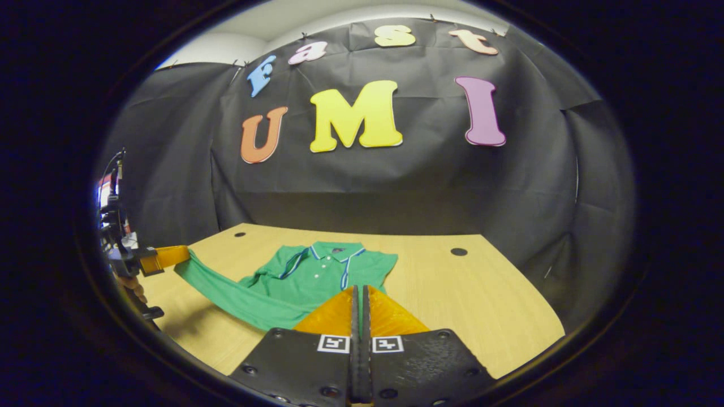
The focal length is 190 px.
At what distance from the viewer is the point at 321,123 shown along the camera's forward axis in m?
0.622

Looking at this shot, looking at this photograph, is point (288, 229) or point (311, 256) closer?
point (311, 256)

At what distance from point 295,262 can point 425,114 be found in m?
0.651

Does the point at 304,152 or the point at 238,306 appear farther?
the point at 304,152

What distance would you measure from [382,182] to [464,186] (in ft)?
0.915

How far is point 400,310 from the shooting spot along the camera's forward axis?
101 mm

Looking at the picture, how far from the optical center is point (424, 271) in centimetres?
41.7

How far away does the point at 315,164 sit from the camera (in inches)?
25.55

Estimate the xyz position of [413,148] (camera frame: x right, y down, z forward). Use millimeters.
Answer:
(160, -219, 539)

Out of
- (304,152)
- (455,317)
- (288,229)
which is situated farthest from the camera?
(288,229)

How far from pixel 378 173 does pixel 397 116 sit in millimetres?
238

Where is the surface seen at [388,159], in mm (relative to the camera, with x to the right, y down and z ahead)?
(82, -184, 573)

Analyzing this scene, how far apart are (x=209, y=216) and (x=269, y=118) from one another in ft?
2.325

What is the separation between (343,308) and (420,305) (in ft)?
0.880

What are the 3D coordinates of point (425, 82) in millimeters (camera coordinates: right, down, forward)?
(226, -522, 480)

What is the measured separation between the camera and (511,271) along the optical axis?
33.3cm

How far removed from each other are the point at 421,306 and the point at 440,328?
2.84 inches

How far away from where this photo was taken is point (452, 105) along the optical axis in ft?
1.504

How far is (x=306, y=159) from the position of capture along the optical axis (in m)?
0.657

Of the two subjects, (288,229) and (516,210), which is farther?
(288,229)

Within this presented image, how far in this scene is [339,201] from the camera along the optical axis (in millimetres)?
655

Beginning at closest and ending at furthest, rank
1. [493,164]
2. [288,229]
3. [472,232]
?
[493,164], [472,232], [288,229]

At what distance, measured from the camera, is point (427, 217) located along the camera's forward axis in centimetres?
60.6
